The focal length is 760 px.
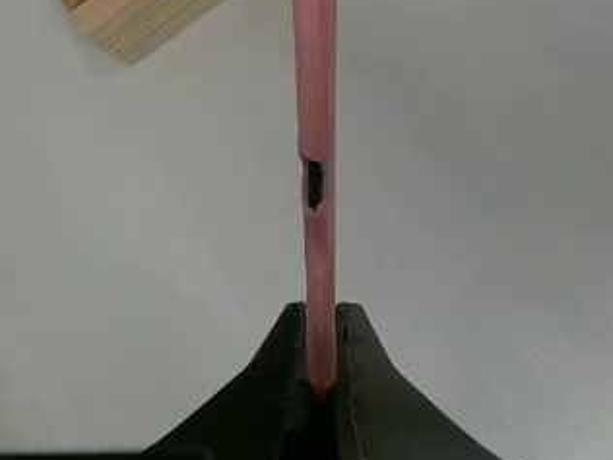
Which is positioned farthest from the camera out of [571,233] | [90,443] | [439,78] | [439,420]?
[90,443]

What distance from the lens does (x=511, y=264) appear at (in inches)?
14.30

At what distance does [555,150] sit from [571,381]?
0.110 meters

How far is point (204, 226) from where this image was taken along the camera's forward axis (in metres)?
0.411

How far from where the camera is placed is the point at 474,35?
15.03 inches

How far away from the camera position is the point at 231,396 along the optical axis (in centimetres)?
9.4

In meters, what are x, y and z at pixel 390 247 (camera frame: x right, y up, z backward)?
(0.043, -0.009, -0.381)

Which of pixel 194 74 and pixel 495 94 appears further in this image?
pixel 194 74

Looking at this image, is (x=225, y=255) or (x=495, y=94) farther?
(x=225, y=255)

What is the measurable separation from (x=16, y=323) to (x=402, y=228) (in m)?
0.229

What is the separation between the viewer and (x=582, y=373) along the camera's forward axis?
0.348 metres

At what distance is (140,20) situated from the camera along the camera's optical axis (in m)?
0.403

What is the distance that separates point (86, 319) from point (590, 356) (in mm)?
266

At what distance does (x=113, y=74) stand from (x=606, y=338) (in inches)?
11.86

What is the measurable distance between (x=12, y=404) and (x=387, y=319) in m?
0.221

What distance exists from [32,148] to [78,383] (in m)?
0.140

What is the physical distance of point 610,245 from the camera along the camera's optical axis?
0.351 metres

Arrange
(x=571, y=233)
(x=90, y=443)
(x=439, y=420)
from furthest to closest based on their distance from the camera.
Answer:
(x=90, y=443) → (x=571, y=233) → (x=439, y=420)

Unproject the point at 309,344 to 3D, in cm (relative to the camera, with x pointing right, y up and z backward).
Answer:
(0.0, -1.7, -11.6)

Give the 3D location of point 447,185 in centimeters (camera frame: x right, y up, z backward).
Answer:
(7.0, 2.2, -37.7)

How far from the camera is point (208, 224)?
411 millimetres

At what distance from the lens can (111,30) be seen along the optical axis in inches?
15.65

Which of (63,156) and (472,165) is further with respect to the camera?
(63,156)
